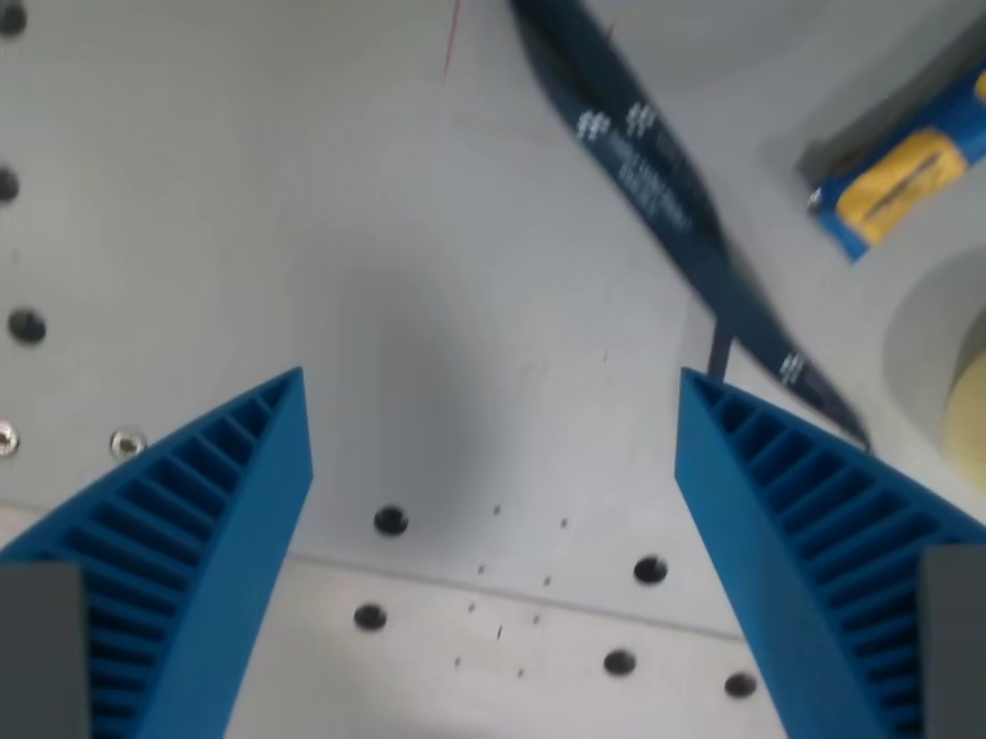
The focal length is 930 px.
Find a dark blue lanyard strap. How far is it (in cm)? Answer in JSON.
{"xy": [587, 80], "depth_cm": 39.3}
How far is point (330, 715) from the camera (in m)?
0.536
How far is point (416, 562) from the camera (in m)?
0.498
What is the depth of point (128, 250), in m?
0.431
